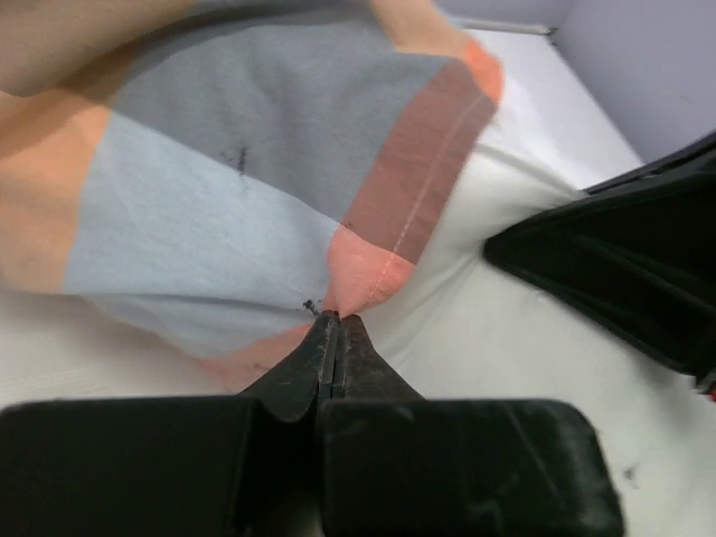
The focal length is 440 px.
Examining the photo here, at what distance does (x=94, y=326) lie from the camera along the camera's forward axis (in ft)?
0.962

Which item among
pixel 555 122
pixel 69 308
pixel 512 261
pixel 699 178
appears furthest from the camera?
pixel 555 122

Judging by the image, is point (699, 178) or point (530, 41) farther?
point (530, 41)

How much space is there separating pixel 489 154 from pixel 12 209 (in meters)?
0.182

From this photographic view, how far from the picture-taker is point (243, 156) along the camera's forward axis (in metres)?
0.168

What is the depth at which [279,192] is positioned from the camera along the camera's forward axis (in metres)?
0.166

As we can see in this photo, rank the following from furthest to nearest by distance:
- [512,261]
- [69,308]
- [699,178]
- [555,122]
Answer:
1. [555,122]
2. [69,308]
3. [512,261]
4. [699,178]

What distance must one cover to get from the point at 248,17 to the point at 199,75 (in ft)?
0.110

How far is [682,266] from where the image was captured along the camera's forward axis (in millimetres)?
134

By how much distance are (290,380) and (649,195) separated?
119 millimetres

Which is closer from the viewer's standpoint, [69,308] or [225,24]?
[225,24]

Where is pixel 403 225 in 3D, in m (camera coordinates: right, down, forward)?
(0.015, -0.017, 0.154)

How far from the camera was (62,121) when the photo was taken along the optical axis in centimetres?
16.8

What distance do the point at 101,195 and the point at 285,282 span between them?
0.080 meters

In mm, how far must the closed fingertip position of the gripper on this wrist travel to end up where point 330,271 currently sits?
19

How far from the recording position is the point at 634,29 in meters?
0.682

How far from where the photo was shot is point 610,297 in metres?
0.153

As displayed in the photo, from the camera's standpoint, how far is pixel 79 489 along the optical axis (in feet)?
0.100

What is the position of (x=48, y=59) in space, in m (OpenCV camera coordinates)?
(-0.110, -0.076, 0.152)

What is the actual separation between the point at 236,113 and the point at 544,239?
0.126 meters

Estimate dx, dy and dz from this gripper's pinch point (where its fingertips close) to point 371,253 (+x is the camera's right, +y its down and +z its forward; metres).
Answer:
(0.010, -0.024, 0.002)

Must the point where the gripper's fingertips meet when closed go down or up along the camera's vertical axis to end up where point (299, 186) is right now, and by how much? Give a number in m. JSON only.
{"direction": "up", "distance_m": 0.049}

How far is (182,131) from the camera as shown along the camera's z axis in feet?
0.556

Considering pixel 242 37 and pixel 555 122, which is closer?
pixel 242 37

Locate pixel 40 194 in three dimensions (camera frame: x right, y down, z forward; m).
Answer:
(-0.122, -0.031, 0.165)

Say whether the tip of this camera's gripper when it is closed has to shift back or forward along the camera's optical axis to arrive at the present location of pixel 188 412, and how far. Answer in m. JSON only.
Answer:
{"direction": "back", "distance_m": 0.115}

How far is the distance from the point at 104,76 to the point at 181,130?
1.50 inches
